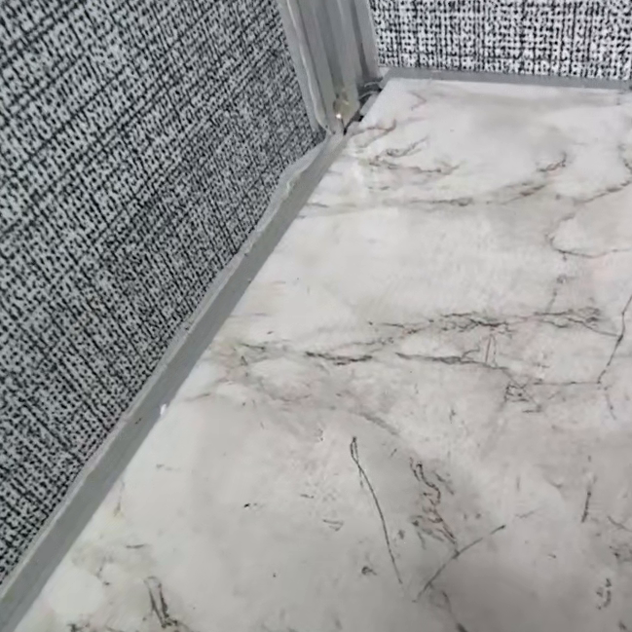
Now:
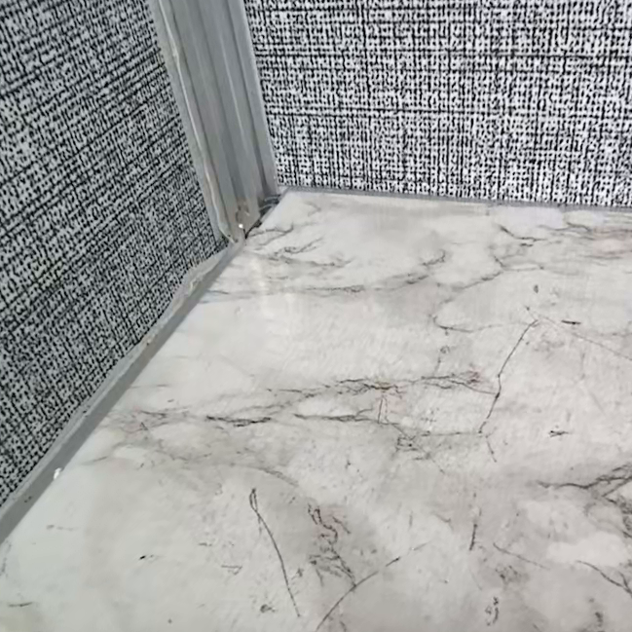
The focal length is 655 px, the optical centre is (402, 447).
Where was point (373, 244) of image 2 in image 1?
[484, 145]
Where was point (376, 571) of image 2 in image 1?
[480, 538]
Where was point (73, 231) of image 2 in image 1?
[168, 138]
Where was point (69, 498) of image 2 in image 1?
[175, 436]
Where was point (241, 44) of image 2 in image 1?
out of view
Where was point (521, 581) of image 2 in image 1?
out of view
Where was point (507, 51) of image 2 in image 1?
out of view
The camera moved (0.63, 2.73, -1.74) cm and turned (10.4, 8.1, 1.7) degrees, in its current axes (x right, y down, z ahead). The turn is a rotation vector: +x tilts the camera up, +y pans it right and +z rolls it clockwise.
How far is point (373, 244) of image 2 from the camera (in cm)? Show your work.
Match in image 1: (484, 145)
Lens distortion: small, but non-square pixels can throw off triangulation
Estimated depth: about 38.5 cm
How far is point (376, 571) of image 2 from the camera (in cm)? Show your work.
Match in image 1: (480, 538)
Lens distortion: small, but non-square pixels can throw off triangulation
Estimated depth: about 23.4 cm
